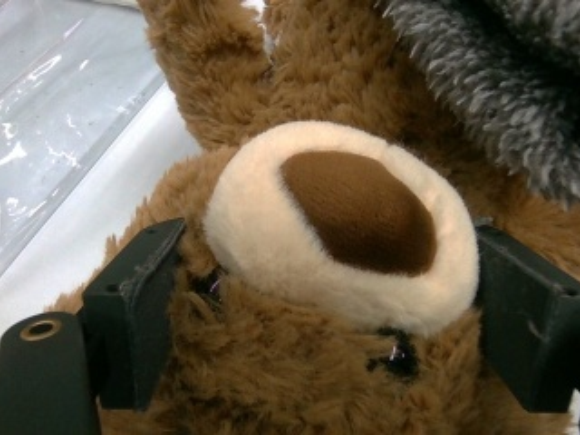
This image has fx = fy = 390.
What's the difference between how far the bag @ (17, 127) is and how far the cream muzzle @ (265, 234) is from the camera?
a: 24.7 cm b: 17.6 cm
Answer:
b
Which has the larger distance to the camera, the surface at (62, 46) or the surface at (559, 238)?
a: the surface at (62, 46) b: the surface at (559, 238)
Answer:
a
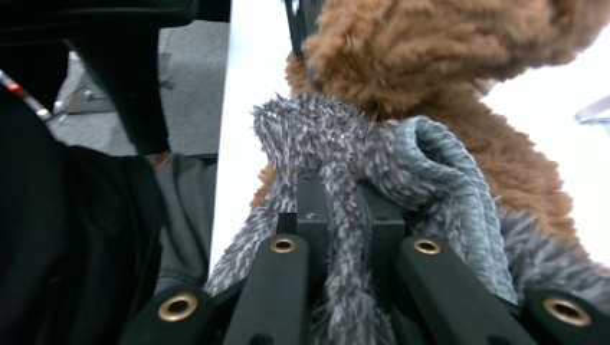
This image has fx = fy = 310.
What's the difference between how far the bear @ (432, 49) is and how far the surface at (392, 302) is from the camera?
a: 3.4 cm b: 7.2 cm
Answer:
a
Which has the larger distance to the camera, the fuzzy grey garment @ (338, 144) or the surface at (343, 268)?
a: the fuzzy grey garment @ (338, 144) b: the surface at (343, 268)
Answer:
a
